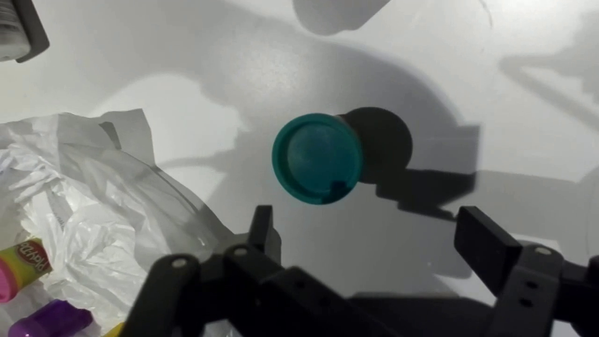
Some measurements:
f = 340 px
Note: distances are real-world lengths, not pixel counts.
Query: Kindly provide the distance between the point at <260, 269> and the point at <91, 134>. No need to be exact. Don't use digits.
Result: Twenty-two centimetres
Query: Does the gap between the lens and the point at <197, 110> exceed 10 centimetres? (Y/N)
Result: Y
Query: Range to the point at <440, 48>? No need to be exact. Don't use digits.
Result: Twenty centimetres
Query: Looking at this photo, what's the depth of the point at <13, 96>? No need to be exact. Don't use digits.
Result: Thirty-two centimetres
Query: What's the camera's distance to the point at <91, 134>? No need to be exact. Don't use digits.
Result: Twenty-six centimetres
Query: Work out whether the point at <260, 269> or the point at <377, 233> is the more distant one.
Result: The point at <377, 233>
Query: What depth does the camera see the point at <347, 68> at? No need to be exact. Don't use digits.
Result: Twenty-two centimetres
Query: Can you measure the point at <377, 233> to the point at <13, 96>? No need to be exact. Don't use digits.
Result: Thirty-five centimetres
